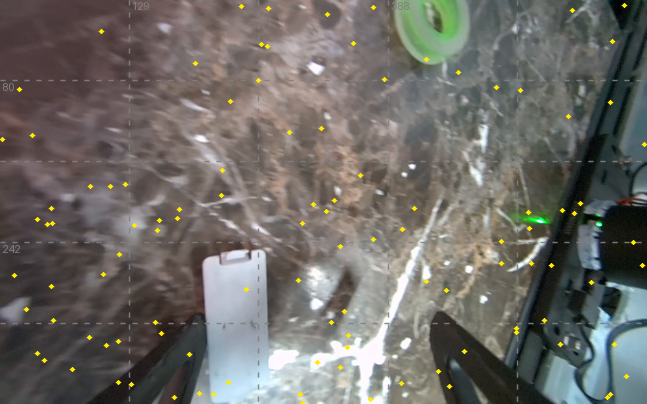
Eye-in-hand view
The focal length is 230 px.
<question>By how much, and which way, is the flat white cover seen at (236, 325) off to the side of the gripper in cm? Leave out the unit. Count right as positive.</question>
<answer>-3.4</answer>
